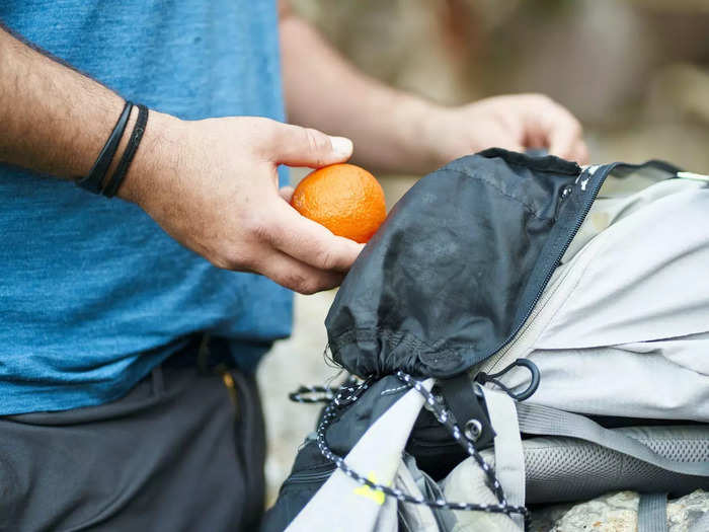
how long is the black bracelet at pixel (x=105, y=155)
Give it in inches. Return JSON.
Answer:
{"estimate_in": 2.6}
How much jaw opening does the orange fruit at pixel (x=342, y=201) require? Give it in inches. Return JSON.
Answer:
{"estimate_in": 2.5}
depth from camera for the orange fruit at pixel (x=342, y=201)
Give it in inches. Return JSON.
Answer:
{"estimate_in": 31.8}
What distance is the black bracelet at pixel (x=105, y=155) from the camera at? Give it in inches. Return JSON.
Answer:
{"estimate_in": 31.4}
